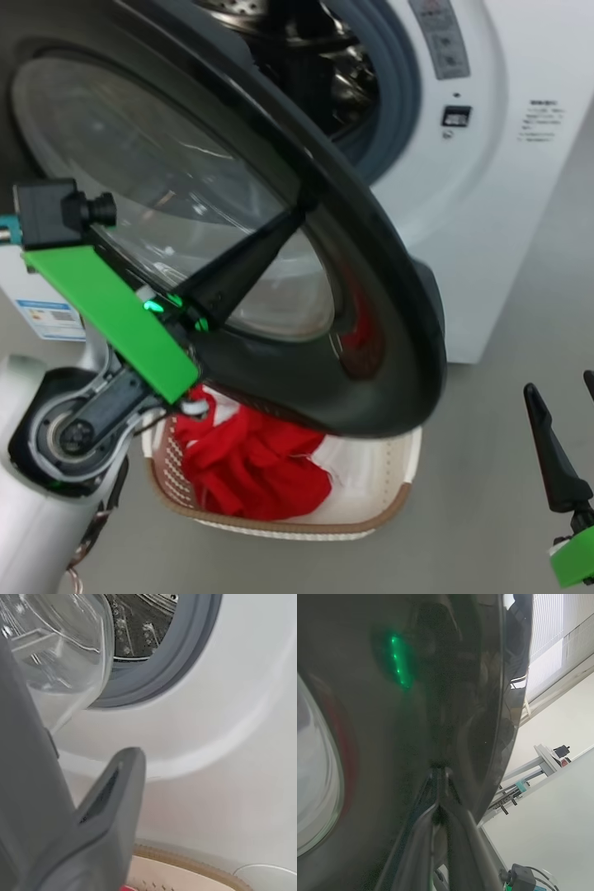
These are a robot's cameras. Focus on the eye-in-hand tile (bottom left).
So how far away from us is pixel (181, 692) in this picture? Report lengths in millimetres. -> 419 millimetres
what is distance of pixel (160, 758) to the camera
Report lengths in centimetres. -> 48.1 centimetres
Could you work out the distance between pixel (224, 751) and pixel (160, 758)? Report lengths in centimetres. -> 8.9 centimetres
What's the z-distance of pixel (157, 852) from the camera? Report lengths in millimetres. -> 532 millimetres
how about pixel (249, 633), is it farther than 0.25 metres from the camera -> yep
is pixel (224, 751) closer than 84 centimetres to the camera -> yep
